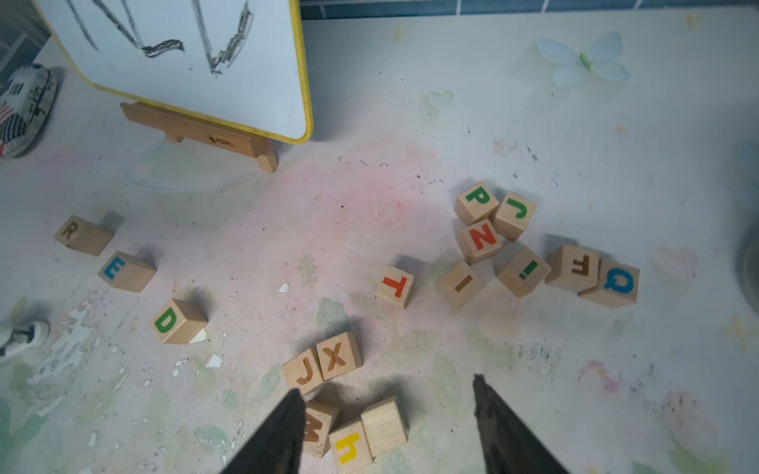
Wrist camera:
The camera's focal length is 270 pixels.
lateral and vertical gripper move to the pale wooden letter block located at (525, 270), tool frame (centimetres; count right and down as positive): (12, 4)
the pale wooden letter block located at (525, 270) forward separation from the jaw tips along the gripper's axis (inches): 6
